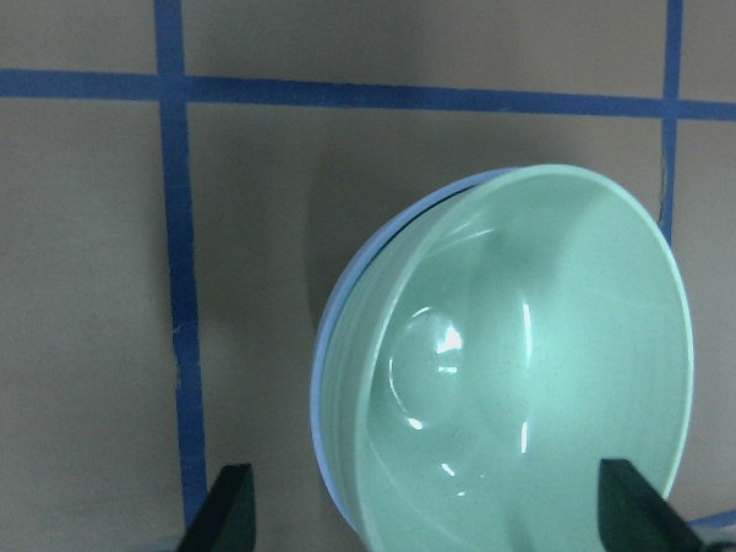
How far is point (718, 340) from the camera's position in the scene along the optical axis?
31.8 cm

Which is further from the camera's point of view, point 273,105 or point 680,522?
point 273,105

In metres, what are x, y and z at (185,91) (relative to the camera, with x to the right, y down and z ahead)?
(-0.070, -0.071, 0.220)

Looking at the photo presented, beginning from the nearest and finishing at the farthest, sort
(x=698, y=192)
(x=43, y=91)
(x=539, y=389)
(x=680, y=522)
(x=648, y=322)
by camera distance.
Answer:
1. (x=680, y=522)
2. (x=43, y=91)
3. (x=648, y=322)
4. (x=539, y=389)
5. (x=698, y=192)

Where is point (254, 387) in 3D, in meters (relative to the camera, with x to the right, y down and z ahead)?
(-0.048, 0.047, 0.243)

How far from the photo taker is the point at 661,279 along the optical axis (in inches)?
8.47

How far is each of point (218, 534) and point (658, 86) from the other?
0.935ft

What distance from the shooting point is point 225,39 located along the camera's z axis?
0.22m

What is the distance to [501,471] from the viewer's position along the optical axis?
0.804 ft

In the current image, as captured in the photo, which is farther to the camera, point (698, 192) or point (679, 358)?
point (698, 192)

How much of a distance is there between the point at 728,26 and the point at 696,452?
0.772ft

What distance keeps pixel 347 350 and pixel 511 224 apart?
0.10 metres

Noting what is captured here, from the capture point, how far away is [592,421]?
9.46 inches

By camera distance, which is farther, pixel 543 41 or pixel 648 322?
pixel 543 41

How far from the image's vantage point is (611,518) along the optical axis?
0.448 feet

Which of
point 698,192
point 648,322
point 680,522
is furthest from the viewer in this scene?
point 698,192

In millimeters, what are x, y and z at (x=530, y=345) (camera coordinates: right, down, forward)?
(75, 32, 261)

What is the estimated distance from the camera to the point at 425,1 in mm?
242

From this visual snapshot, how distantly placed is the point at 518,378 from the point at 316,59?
0.17 metres

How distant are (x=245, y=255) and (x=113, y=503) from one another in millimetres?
114

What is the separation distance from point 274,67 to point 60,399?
0.508 feet

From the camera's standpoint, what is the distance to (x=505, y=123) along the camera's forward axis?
26.1 centimetres

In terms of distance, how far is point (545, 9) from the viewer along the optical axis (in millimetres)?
259
